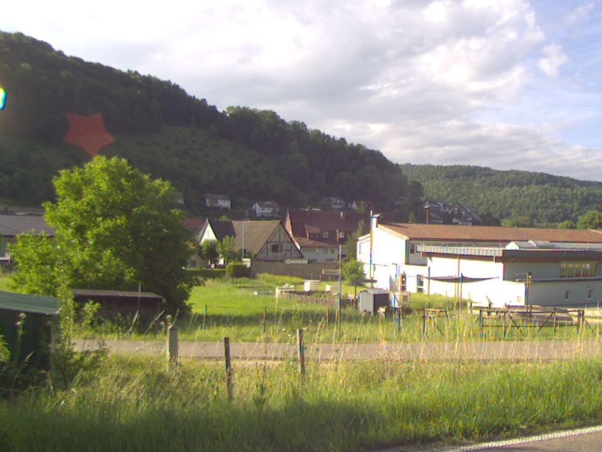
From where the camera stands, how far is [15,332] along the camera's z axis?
6.88 m

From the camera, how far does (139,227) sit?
3301cm

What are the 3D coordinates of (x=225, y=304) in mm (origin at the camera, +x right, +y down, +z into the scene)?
(-5009, 5148, 41702)

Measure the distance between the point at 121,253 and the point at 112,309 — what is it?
8.43m

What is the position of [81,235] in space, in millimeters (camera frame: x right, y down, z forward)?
(-11767, 565, 34408)

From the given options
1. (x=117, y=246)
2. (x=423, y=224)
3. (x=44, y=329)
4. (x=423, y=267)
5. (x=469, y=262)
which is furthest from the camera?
(x=423, y=224)

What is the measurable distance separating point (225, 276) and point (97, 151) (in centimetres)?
4101

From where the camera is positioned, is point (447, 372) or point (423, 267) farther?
point (423, 267)

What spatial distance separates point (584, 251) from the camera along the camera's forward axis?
5680 centimetres

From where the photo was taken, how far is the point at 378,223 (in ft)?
248

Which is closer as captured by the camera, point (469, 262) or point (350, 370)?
point (350, 370)

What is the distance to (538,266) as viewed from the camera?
2155 inches

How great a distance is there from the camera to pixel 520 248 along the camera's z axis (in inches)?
2074

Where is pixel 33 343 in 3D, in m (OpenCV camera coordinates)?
(-2.97, 1.28, 7.08)

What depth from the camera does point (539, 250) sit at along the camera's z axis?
53.6m

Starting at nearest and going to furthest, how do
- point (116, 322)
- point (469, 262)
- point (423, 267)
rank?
point (116, 322) → point (469, 262) → point (423, 267)

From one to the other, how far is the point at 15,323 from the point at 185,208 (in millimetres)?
29086

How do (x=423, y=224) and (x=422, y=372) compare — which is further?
(x=423, y=224)

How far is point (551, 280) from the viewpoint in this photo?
51.9 m

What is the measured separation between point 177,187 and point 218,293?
14.8m

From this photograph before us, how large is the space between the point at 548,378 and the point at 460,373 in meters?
1.11

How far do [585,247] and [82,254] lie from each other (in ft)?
148

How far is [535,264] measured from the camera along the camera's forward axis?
54558mm
